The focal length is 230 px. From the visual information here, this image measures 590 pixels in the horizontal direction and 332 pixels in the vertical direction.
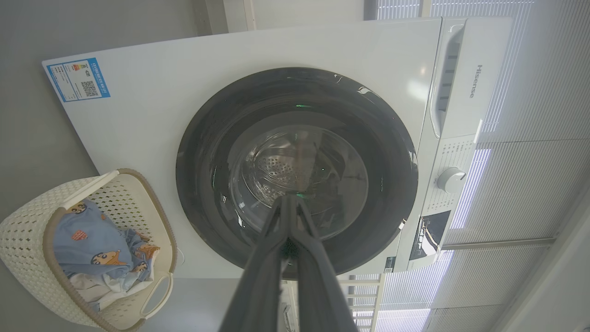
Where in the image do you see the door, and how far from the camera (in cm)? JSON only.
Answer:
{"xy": [207, 133], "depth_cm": 39.5}

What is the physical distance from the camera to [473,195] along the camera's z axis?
1482 millimetres

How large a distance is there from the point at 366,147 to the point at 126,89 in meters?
0.437

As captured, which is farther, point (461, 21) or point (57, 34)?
point (57, 34)

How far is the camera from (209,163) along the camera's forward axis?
16.85 inches

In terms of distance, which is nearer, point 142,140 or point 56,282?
point 56,282

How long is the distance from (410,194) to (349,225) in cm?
14.5

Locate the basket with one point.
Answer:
(27,230)

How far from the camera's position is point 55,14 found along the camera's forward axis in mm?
409

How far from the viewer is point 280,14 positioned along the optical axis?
3.140 feet

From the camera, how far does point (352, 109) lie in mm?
373

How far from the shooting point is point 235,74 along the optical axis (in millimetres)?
373

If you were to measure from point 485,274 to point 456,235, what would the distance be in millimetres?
653

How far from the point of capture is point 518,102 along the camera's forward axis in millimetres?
1142

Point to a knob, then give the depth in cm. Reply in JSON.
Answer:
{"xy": [451, 180], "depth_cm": 44.4}

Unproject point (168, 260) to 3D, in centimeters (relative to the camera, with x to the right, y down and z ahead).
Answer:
(-29.4, 23.5, 53.3)

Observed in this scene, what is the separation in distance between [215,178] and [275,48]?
261mm

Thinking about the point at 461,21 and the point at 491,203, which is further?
the point at 491,203

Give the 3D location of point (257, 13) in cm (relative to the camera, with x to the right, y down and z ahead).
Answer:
(-15.0, -63.0, 95.6)

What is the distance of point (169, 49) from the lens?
0.359 meters
